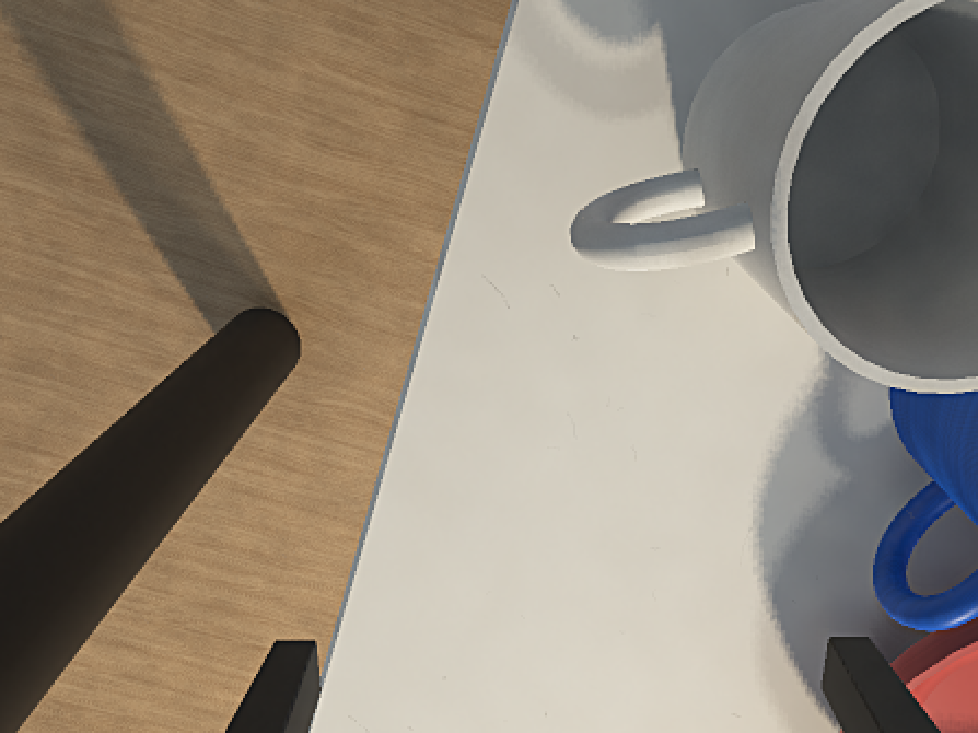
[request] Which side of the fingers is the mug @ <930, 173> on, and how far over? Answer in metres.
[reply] Something like 0.111 metres right.
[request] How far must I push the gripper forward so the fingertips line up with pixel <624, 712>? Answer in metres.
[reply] 0.145 metres or so.
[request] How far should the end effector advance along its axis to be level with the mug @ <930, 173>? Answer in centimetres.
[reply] Around 13.5 centimetres to go.
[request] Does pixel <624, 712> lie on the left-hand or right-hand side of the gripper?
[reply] Looks like right.
